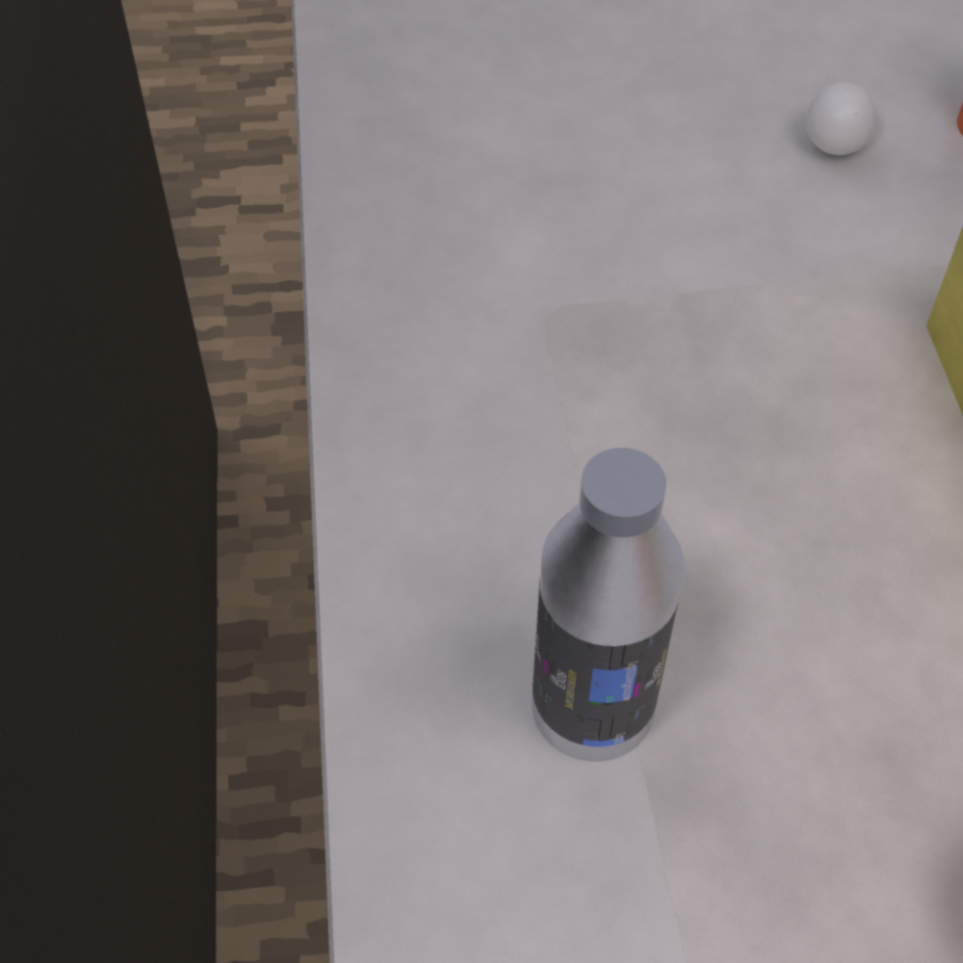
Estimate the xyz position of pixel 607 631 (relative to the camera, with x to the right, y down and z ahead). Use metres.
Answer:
(0.047, 0.056, 0.574)

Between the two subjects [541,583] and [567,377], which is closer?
[541,583]

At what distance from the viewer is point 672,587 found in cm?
57.3

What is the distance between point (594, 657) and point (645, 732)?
0.091 metres

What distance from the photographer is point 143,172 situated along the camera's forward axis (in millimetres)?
1216

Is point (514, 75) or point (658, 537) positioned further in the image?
point (514, 75)

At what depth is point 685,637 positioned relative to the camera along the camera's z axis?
0.702 metres

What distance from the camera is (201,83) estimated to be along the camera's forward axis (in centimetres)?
192.6

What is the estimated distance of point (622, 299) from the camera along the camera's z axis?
0.821m

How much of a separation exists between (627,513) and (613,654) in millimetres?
77

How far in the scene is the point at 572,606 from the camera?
0.571 meters

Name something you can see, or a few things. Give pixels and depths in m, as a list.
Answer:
- bottle (606, 610): 0.566 m

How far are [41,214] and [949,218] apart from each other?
0.498 m

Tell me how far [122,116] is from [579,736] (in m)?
0.688

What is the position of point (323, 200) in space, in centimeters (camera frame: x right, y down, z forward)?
(-8.9, -15.8, 86.3)

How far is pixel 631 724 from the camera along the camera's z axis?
644 millimetres

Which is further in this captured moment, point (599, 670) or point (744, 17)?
point (744, 17)

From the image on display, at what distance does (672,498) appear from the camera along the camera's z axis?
746 mm
